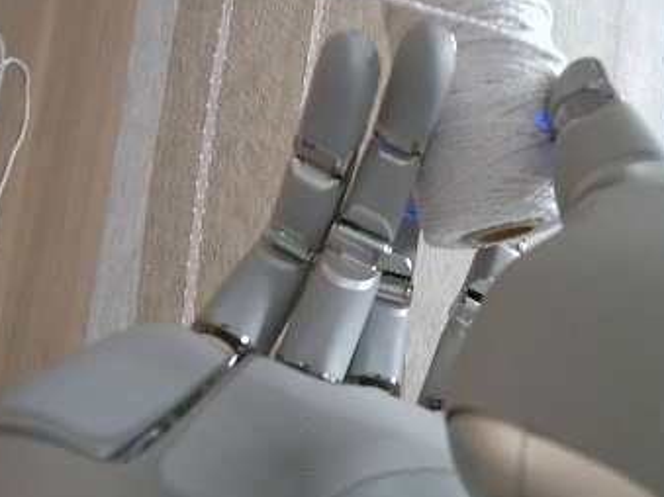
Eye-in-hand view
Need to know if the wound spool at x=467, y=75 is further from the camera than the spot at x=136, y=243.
No.

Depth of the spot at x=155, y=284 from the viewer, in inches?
20.9

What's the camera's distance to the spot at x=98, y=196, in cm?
51.2

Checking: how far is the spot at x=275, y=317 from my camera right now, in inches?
4.0

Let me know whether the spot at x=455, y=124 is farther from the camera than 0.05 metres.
Yes.

